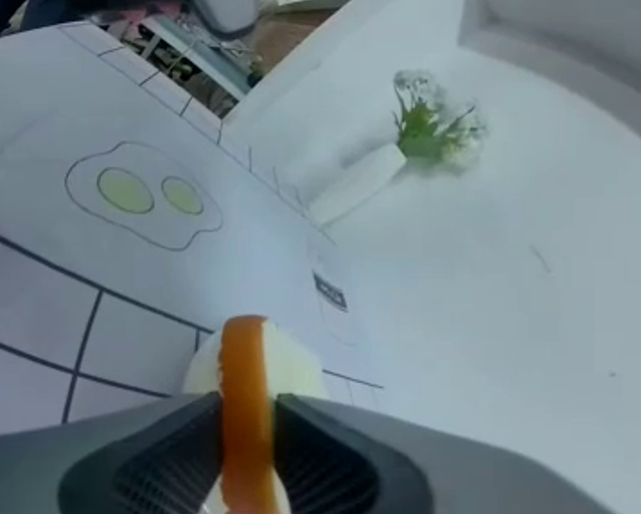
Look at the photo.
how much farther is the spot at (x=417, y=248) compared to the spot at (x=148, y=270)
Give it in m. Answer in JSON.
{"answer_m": 0.319}
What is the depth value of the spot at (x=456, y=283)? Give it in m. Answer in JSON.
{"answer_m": 0.412}
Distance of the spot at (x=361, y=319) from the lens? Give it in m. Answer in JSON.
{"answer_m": 0.463}
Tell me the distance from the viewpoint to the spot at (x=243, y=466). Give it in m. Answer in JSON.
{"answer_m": 0.094}
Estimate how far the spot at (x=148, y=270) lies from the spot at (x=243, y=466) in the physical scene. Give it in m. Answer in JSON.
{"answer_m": 0.134}
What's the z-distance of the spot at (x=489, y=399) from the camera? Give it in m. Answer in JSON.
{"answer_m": 0.314}
